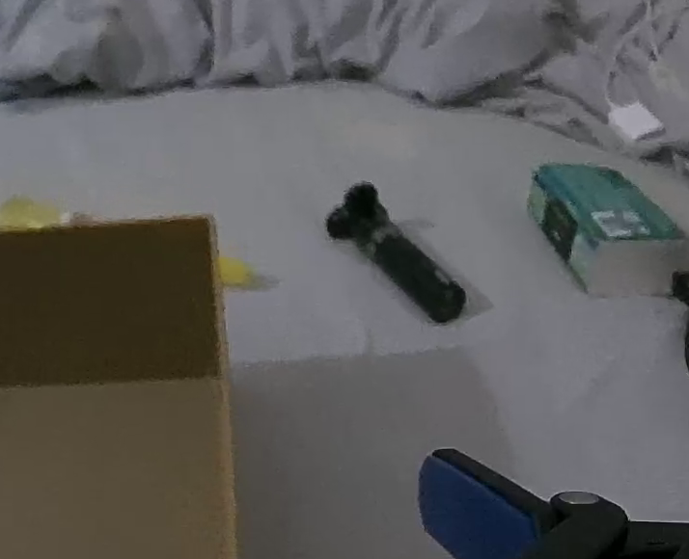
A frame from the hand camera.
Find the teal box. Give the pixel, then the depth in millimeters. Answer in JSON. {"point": [605, 231], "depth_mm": 521}
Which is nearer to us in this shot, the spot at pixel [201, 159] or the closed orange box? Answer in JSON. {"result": null}
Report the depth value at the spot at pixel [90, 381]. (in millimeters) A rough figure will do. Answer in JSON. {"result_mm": 415}
